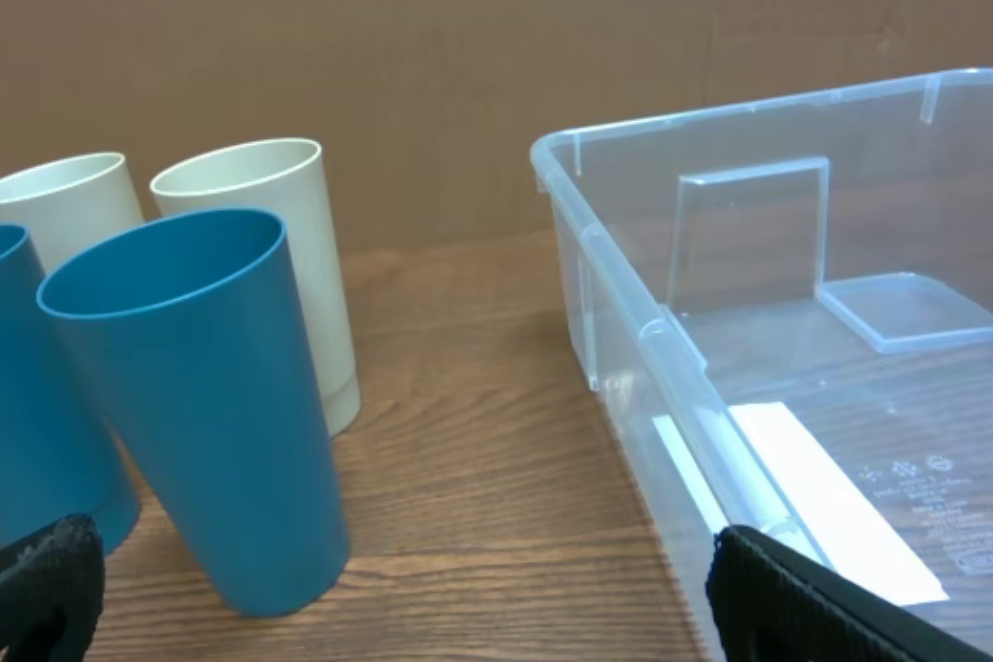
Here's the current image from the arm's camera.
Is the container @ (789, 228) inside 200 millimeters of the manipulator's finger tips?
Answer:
no
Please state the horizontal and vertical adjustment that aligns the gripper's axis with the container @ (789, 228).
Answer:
244 millimeters to the right, then 45 millimeters down
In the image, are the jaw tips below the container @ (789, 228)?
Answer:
yes
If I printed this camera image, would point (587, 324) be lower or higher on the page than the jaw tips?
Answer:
higher
